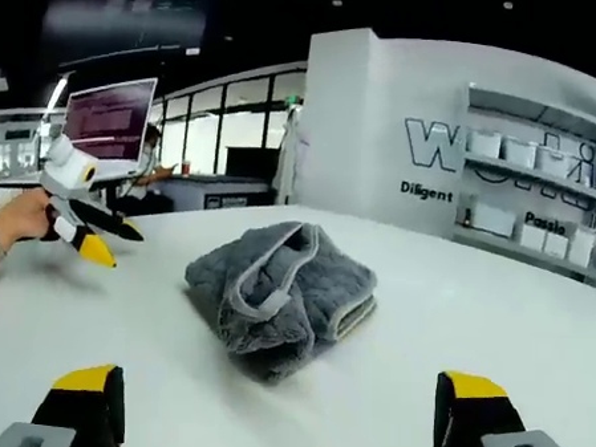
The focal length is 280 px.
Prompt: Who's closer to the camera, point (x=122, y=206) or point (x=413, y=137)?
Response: point (x=122, y=206)

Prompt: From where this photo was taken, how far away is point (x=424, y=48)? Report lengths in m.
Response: 2.26 meters

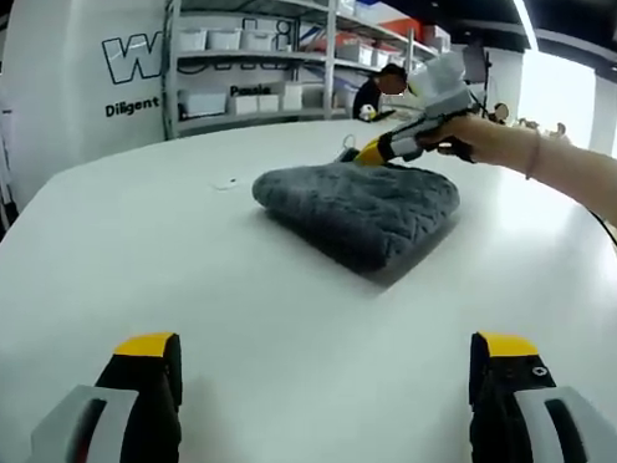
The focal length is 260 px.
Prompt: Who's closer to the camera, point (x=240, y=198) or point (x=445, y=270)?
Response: point (x=445, y=270)

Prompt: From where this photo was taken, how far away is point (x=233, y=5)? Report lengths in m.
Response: 1.68 meters

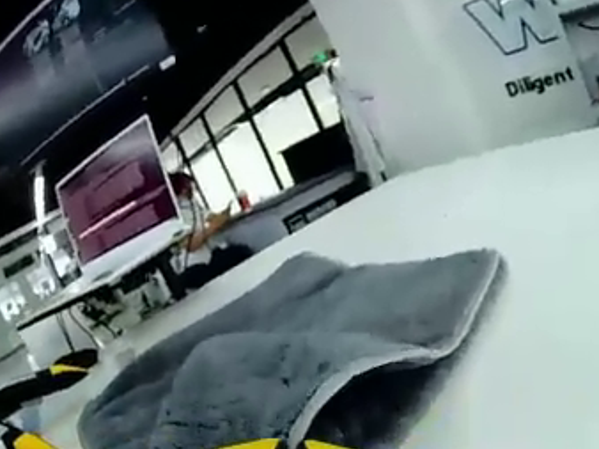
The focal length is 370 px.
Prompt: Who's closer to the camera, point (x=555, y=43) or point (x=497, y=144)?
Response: point (x=555, y=43)

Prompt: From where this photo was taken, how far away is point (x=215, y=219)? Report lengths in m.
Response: 2.73 meters

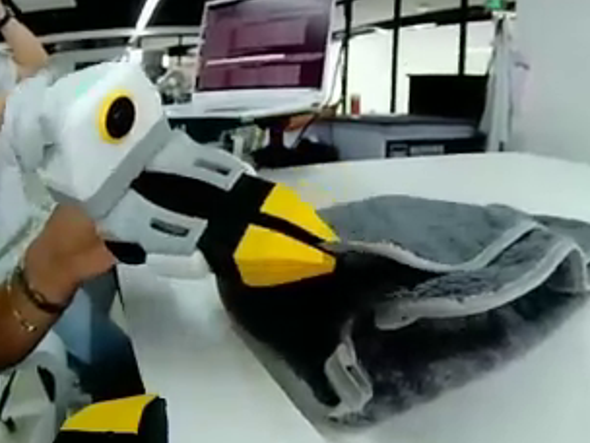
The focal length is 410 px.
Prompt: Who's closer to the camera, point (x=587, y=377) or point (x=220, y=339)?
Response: point (x=587, y=377)

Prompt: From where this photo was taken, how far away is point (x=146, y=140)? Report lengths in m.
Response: 0.22 meters

